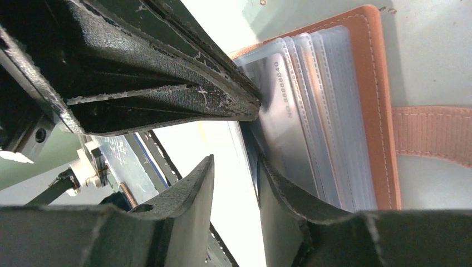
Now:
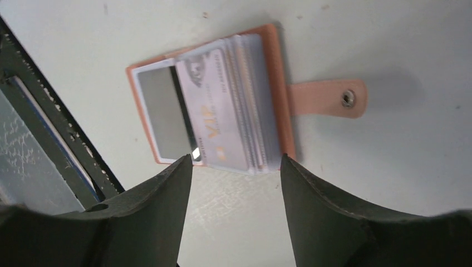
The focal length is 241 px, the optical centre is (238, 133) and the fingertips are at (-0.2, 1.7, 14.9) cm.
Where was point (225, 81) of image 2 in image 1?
[290, 101]
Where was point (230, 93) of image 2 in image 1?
[298, 119]
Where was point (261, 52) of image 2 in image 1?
[347, 55]
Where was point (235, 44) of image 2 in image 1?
[302, 47]
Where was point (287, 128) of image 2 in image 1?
[391, 178]
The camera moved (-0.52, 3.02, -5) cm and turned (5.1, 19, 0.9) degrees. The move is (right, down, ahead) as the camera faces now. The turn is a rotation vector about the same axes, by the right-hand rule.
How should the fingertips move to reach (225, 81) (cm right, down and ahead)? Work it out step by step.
Same point in image 1: (290, 101)
Lens distortion: small
With the camera's turn undone = (290, 101) rotated by (-5.1, -19, -0.9) degrees = (209, 123)
Shift in y = 123 - 81 = 42 px
Pixels from centre = 123 - 133 = -10 px
Depth = (focal length · move down - pixels from centre · move ahead) / shift = (241 · 3.02 - (-10) · (-5)) / 42 = (727.82 - 50) / 42 = 677.82 / 42 = 16.1 cm
Right of the camera = (x - centre x) · depth / focal length = (225 - 238) · 16.1 / 241 = -0.9 cm
Down from the camera = (y - centre y) · depth / focal length = (81 - 133) · 16.1 / 241 = -3.5 cm
Offset = (right, down, depth) - fingertips = (-0.9, -3.5, 16.1) - (-0.2, 1.7, 14.9) = (-0.7, -5.2, 1.2) cm
If I closed now, would that point be between the fingertips? no
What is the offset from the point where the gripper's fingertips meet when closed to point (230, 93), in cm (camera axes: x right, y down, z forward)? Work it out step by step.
Same point in image 1: (298, 119)
Lens distortion: small
With the camera's turn undone = (298, 119) rotated by (-5.1, -19, -0.9) degrees = (217, 140)
Shift in y = 140 - 93 = 47 px
Pixels from centre = 140 - 133 = 7 px
Depth = (focal length · move down - pixels from centre · move ahead) / shift = (241 · 3.02 - 7 · (-5)) / 47 = (727.82 - (-35)) / 47 = 762.82 / 47 = 16.2 cm
Right of the camera = (x - centre x) · depth / focal length = (230 - 238) · 16.2 / 241 = -0.5 cm
Down from the camera = (y - centre y) · depth / focal length = (93 - 133) · 16.2 / 241 = -2.7 cm
Offset = (right, down, depth) - fingertips = (-0.5, -2.7, 16.2) - (-0.2, 1.7, 14.9) = (-0.3, -4.4, 1.3) cm
If I closed now, would that point be between the fingertips? no
